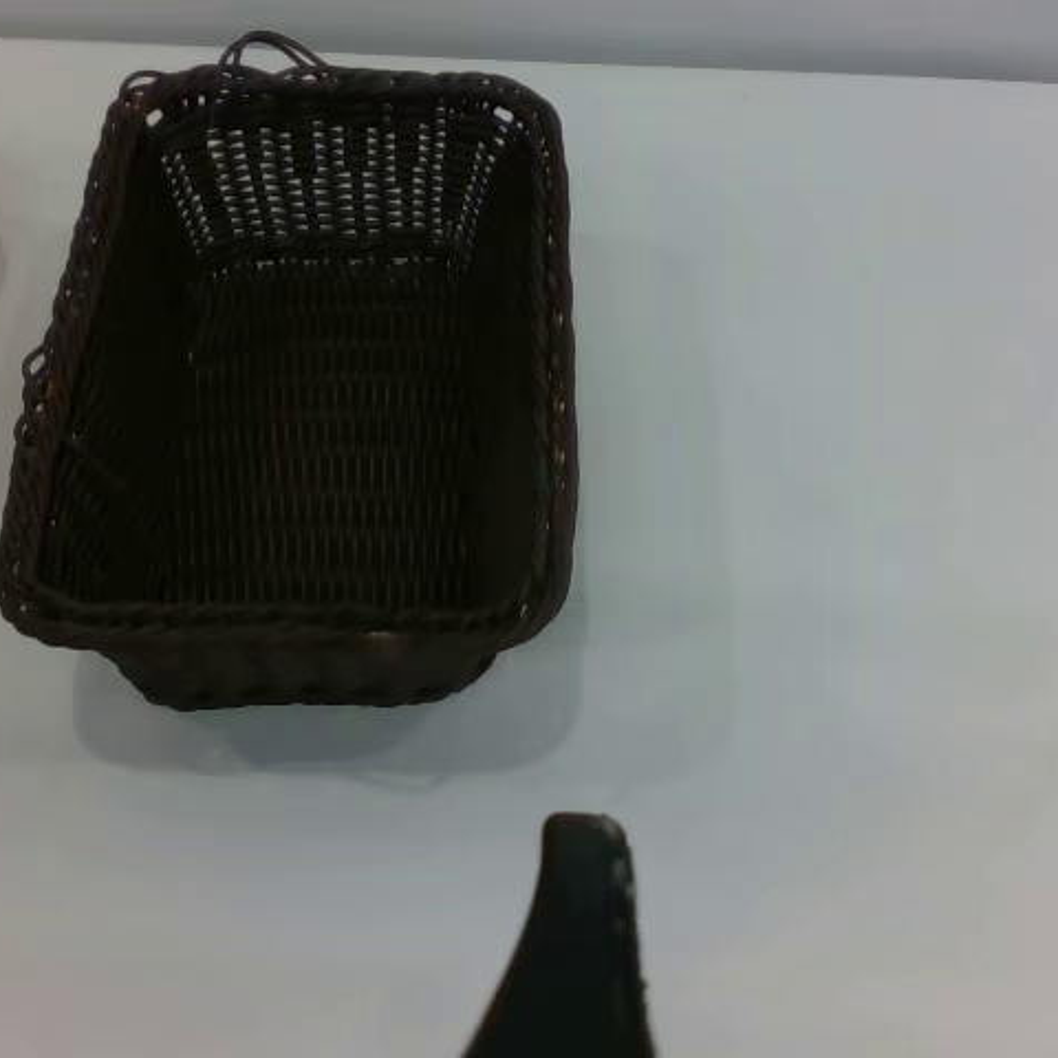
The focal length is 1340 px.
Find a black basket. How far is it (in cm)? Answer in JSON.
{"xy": [307, 375], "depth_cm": 60.6}
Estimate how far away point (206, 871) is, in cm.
48.8
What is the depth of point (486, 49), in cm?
76.6
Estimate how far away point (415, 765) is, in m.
0.509
